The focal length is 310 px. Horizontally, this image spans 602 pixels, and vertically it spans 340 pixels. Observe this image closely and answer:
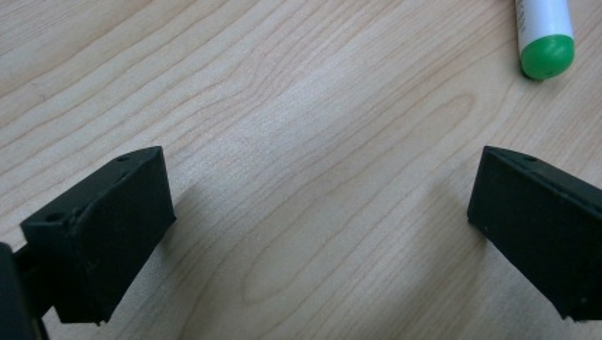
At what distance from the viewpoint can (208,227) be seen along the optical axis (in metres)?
0.097

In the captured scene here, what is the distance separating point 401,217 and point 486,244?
1.08 inches

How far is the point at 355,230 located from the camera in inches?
3.82

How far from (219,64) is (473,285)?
11.4 cm

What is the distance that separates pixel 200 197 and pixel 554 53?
0.422ft

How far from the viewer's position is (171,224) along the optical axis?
93mm

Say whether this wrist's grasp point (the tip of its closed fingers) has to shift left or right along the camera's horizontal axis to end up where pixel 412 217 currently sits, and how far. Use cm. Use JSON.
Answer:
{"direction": "right", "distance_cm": 3.1}

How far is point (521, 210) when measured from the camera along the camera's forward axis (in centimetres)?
6.9

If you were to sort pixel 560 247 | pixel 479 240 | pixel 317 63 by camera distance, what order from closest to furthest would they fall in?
pixel 560 247
pixel 479 240
pixel 317 63

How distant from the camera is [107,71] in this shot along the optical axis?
11.5cm

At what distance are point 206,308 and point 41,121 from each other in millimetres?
88

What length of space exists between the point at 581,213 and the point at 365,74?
8.0 centimetres

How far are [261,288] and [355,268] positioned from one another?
1.13 inches

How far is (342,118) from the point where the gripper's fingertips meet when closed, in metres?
0.017

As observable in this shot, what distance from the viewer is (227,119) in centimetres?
10.9

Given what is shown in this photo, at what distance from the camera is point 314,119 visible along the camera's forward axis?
0.109m

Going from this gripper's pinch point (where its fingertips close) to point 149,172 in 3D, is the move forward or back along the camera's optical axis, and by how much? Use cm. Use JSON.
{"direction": "back", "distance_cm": 3.8}

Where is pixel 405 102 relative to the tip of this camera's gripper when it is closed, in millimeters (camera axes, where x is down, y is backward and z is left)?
(-20, -5, -33)

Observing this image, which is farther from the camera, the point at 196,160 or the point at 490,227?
the point at 196,160

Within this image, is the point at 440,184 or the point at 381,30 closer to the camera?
the point at 440,184

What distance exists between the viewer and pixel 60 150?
0.104 m

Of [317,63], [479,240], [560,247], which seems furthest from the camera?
[317,63]

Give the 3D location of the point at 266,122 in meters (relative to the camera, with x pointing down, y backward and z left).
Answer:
(-0.017, -0.109, 0.012)

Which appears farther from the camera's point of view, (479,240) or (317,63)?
(317,63)

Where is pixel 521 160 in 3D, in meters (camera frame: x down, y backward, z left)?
(-0.002, -0.072, -0.052)

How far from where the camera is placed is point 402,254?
0.095 meters

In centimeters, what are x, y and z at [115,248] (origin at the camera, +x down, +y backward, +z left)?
(1.5, -5.8, 3.5)
